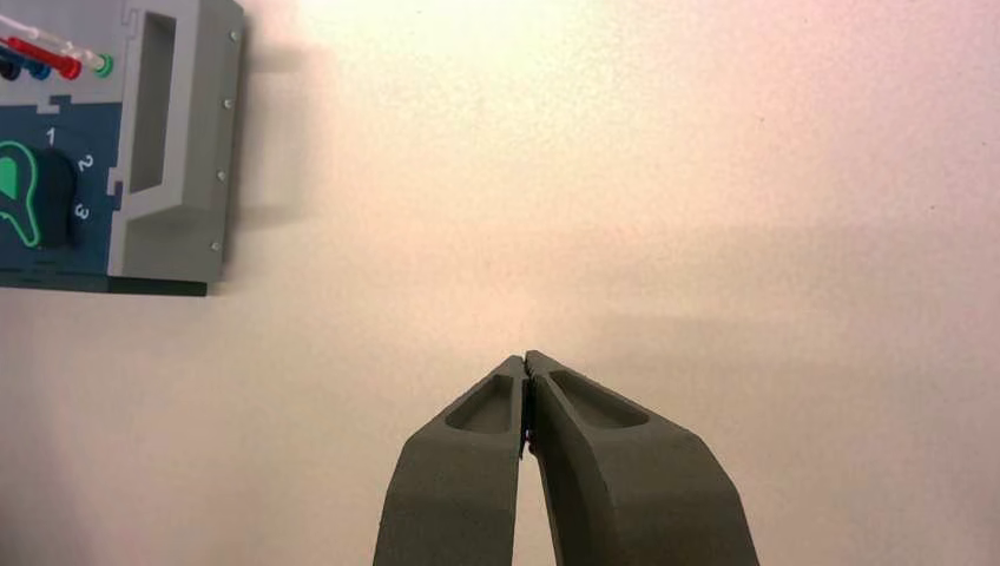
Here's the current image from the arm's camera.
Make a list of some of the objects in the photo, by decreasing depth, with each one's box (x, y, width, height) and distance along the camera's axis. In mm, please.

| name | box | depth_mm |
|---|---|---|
| red cable plug | [6, 37, 77, 43] | 287 |
| gray electronic device | [0, 0, 244, 295] | 284 |

